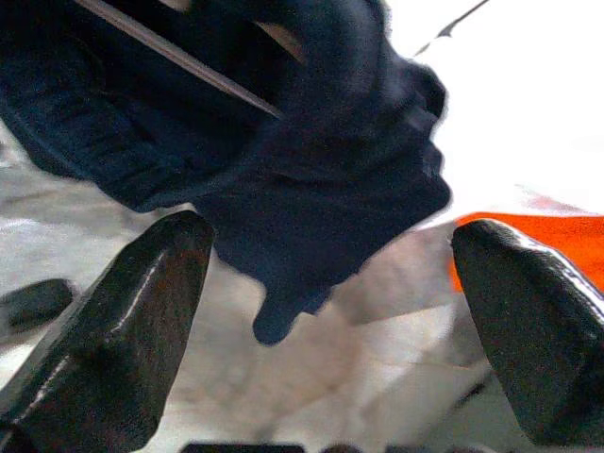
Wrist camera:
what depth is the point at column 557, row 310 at It's about 62 millimeters away.
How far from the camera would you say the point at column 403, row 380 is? 919 millimeters, roughly.
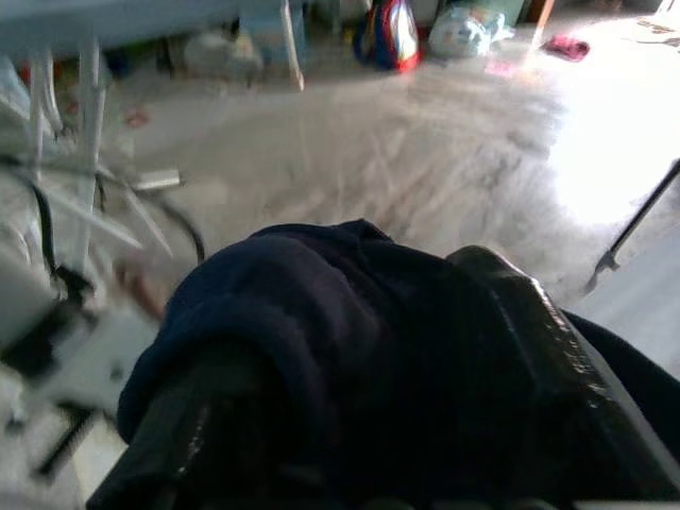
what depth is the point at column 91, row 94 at It's about 638 millimeters away.
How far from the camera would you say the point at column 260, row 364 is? 63 millimeters, roughly.
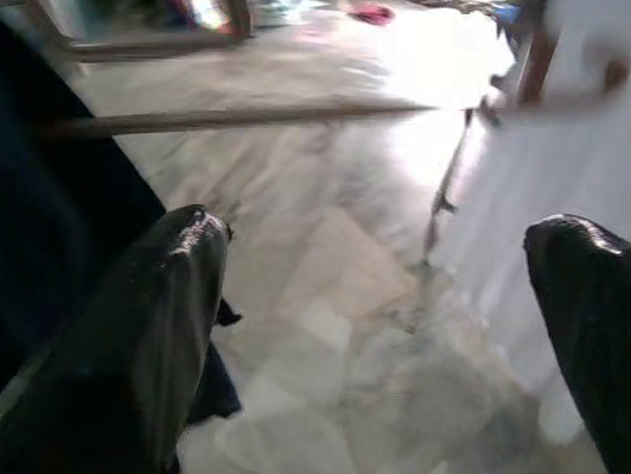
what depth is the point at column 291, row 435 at It's about 837 millimeters away.
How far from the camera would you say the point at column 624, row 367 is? 69 millimeters, roughly.
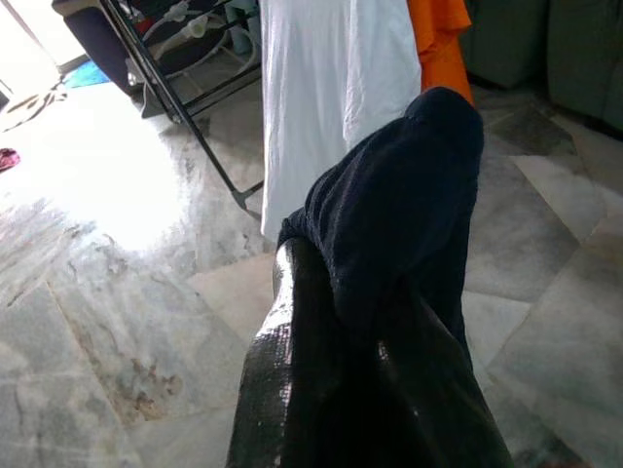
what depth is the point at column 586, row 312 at It's about 777 millimeters away.
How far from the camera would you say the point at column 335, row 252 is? 67 millimeters, roughly.
